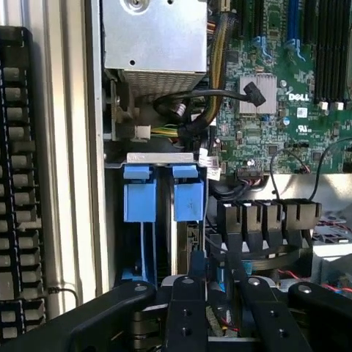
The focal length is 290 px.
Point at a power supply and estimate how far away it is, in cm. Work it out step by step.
Location: (154, 33)
Opposite edges: (104, 50), (206, 50)
Span in the image = 206 - 104 = 102 px
Physical span: about 6.1 cm
Distance from the camera = focal length * physical span / span in the image = 290 * 6.1 / 102 = 17.3 cm
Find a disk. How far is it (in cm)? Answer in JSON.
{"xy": [187, 199], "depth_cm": 19.9}
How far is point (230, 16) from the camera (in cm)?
24.5
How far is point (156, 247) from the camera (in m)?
0.24
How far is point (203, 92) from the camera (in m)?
0.24
